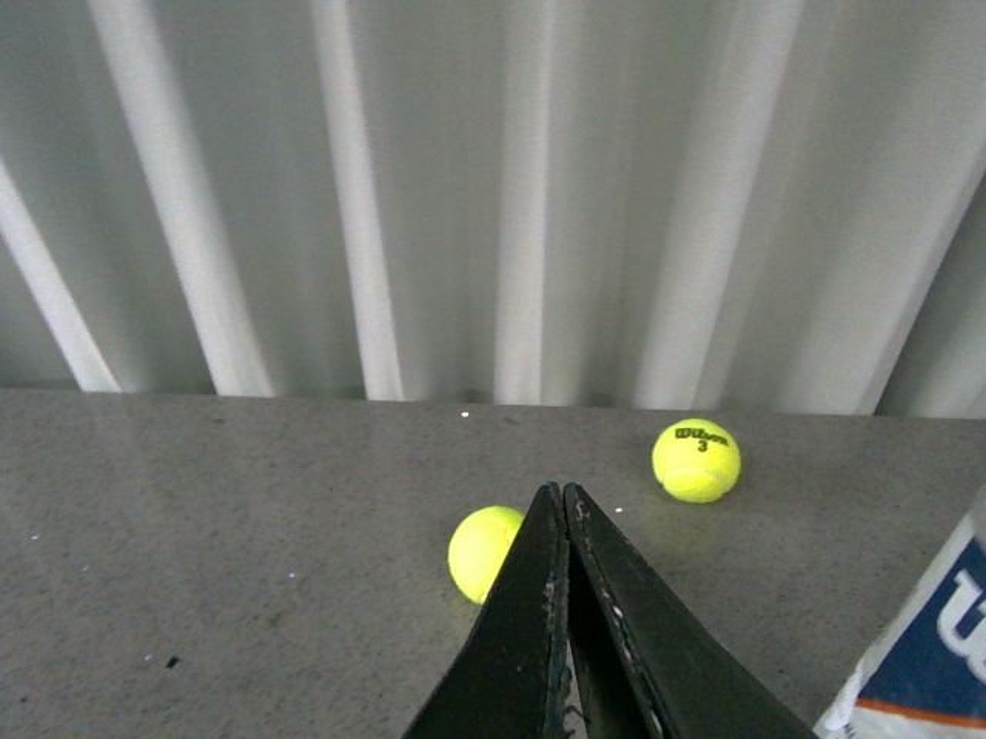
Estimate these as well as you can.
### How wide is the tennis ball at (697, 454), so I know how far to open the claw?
69 millimetres

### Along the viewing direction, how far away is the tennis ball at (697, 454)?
486 millimetres

